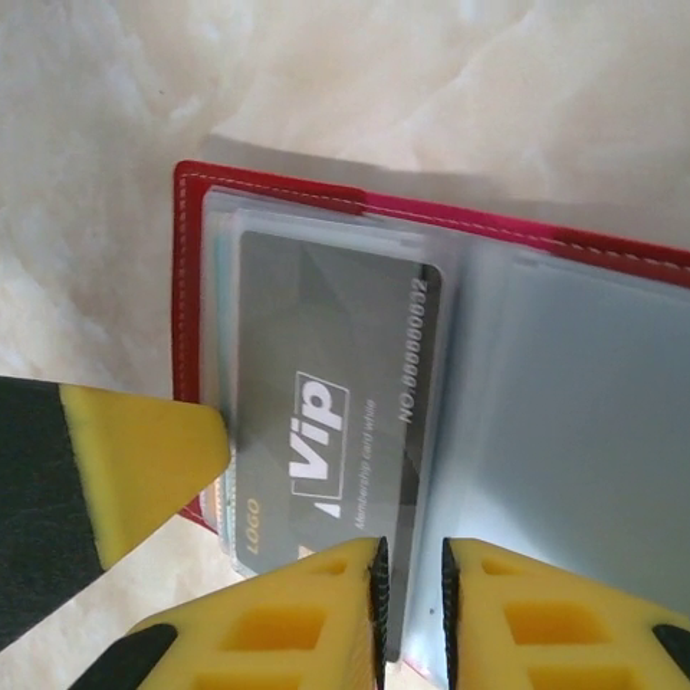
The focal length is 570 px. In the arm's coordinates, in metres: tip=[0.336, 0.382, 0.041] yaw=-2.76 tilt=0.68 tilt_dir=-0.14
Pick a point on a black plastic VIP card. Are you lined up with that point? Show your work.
Black plastic VIP card: pixel (337, 324)
Going straight down, the gripper lands at: (487, 513)
Error right in the picture ≈ -0.028 m
Error up in the picture ≈ 0.038 m
Picture right, in the arm's axes = (cos(yaw), sin(yaw)) = (cos(-2.76), sin(-2.76)) = (-0.928, -0.372)
Picture up, in the arm's axes = (-sin(yaw), cos(yaw)) = (0.372, -0.928)
Move = error right × picture right + error up × picture up = -0.028 × (-0.928, -0.372) + 0.038 × (0.372, -0.928) = (0.040, -0.025) m
New position = tip + move = (0.336, 0.382) + (0.040, -0.025) = (0.376, 0.357) m
Distance to move = √(0.040² + (-0.025)²) = 0.047 m
Lined up (within 0.02 m)? 0.047 ≥ 0.02, so no
